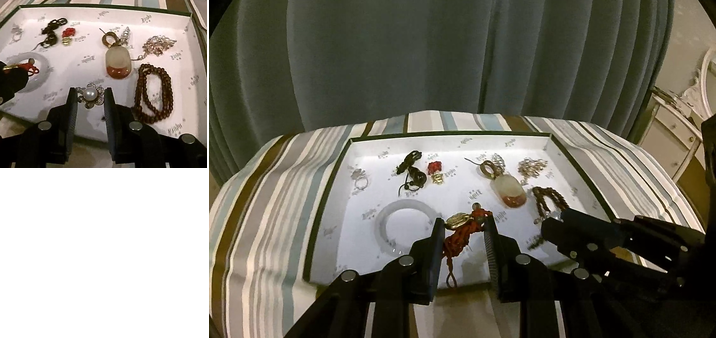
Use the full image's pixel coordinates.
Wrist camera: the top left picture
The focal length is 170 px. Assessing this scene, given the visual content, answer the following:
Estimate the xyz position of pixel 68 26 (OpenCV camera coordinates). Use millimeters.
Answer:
(-62, -101, 287)

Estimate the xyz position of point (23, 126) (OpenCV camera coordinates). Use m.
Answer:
(-0.090, 0.052, 0.180)

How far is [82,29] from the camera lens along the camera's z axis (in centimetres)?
27.8

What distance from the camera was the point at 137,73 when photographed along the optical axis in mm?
218

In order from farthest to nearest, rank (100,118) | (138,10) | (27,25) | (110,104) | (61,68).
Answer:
(27,25), (138,10), (61,68), (100,118), (110,104)

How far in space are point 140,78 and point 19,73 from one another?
13.4 cm

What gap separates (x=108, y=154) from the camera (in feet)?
0.53

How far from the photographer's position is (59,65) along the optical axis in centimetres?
23.4

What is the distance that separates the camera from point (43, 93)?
8.22 inches

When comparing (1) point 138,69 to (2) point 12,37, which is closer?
(1) point 138,69

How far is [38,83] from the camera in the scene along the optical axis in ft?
0.71

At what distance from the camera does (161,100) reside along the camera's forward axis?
19.2 centimetres

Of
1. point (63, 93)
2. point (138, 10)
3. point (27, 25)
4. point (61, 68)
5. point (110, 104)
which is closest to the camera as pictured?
point (110, 104)

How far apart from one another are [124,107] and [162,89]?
4.28 inches

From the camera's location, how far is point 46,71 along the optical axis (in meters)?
0.23

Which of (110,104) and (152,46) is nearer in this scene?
(110,104)

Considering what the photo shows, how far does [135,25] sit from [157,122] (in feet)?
0.55

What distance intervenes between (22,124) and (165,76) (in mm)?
175

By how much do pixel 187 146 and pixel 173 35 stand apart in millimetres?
225

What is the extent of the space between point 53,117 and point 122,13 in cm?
22.5

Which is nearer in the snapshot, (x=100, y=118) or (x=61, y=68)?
(x=100, y=118)

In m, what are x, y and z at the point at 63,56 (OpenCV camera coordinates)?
(-0.058, -0.039, 0.244)

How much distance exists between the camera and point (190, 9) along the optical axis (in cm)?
32.3
